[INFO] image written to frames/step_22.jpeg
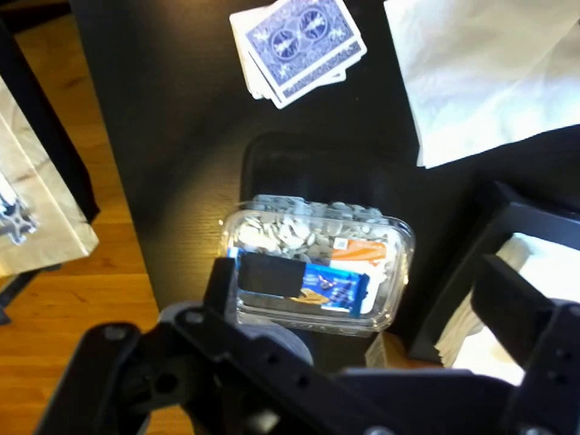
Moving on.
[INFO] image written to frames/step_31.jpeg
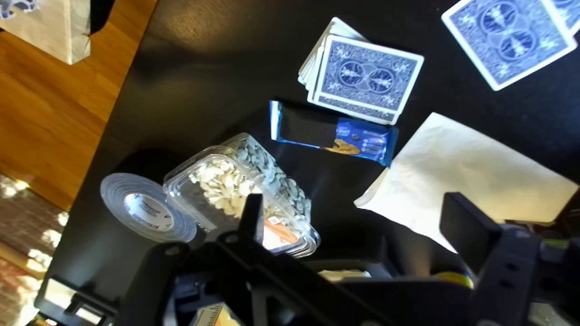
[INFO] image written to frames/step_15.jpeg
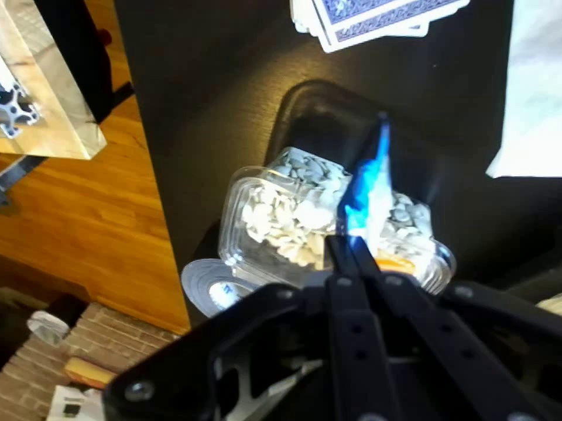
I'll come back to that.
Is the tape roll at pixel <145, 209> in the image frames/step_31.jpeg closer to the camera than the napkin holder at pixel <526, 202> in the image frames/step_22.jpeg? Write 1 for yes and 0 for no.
0
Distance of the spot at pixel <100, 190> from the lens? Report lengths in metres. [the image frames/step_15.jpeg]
2.014
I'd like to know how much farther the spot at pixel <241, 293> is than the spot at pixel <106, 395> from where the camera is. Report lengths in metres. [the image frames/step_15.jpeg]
0.432
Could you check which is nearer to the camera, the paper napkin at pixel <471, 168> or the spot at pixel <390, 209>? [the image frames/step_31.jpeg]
paper napkin at pixel <471, 168>
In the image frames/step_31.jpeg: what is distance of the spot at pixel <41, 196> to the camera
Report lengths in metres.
2.546
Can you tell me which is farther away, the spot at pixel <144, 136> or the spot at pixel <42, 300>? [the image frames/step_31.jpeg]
spot at pixel <42, 300>
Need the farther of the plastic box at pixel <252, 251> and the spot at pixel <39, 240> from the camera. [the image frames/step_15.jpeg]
spot at pixel <39, 240>
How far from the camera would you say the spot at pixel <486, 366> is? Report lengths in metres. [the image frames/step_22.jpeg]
0.451
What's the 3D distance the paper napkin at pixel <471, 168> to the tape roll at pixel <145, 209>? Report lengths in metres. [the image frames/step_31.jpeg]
0.454
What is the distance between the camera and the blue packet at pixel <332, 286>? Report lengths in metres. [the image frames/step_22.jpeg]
0.445
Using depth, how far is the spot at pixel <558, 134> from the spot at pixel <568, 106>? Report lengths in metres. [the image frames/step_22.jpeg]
0.027
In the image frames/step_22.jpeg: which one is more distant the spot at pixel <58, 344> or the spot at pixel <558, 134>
spot at pixel <58, 344>
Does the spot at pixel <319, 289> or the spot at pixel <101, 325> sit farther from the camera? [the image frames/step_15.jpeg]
spot at pixel <101, 325>
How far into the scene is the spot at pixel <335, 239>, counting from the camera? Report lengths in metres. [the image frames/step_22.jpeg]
0.421
